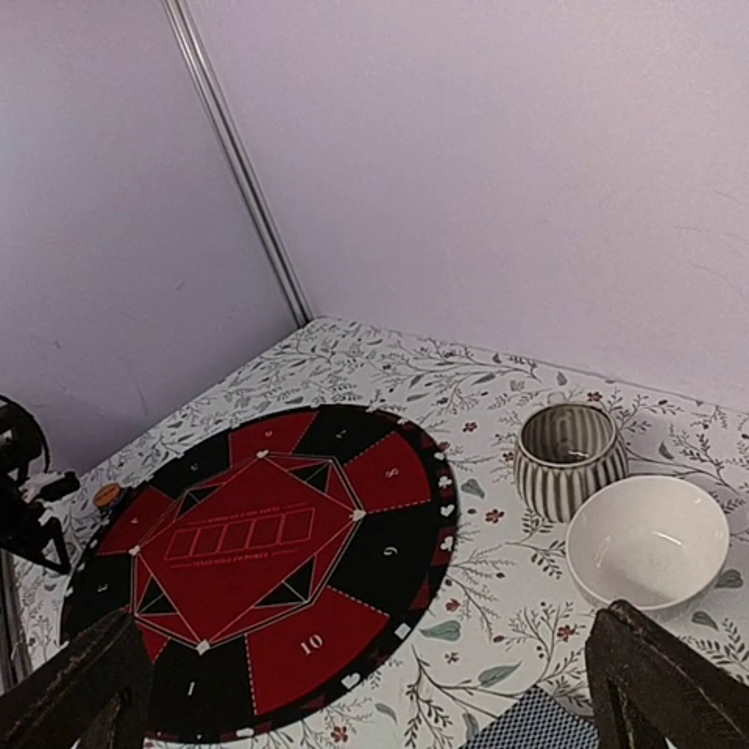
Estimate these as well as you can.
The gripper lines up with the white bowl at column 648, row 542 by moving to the right.
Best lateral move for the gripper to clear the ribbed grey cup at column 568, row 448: left.
